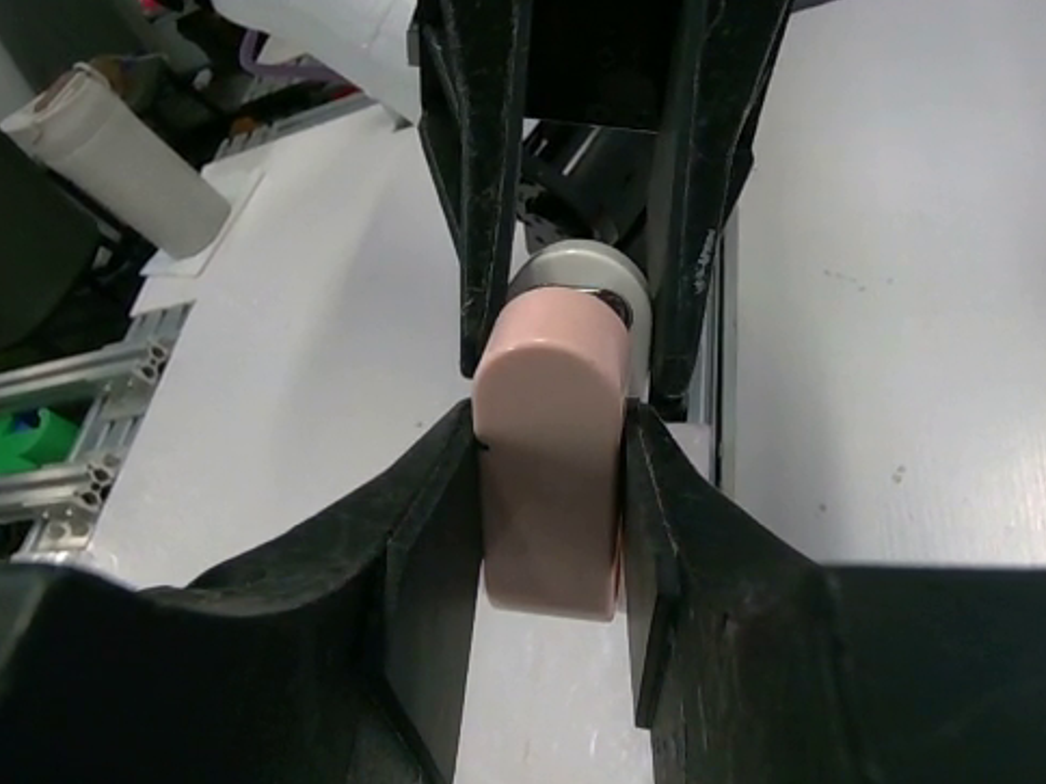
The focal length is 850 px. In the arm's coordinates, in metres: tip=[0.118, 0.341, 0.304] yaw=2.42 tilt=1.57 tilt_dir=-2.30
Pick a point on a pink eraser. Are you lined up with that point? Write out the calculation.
Pink eraser: at (552, 381)
Where the gripper would land if lowered straight down: (554, 420)
Gap right in the picture: about 0.012 m
Gap up in the picture: about -0.012 m (measured parallel to the ground, though from here the point appears above the landing spot)
Picture right, in the arm's axes = (cos(yaw), sin(yaw)) = (cos(2.42), sin(2.42)) = (-0.751, 0.661)
Picture up, in the arm's axes = (-sin(yaw), cos(yaw)) = (-0.661, -0.751)
Move = gap right * picture right + gap up * picture up = 0.012 * (-0.751, 0.661) + (-0.012) * (-0.661, -0.751) = (-0.001, 0.017) m
Target = tip + move = (0.118, 0.341) + (-0.001, 0.017) = (0.117, 0.358) m
Distance to move = sqrt((-0.001)^2 + 0.017^2) = 0.017 m
Lined up (within 0.02 m)? 0.017 < 0.02, so yes
